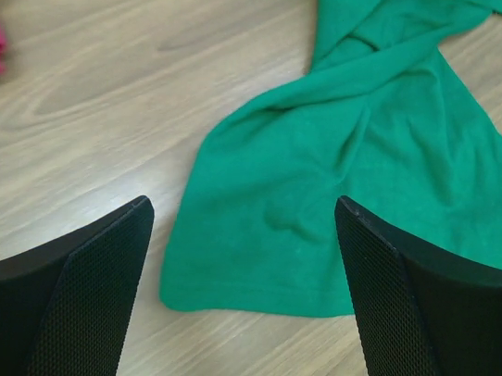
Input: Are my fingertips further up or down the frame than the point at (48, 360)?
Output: up
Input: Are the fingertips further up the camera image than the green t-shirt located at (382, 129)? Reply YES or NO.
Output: NO
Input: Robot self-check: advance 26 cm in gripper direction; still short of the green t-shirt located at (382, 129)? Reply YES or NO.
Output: NO
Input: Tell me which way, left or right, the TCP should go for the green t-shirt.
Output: right
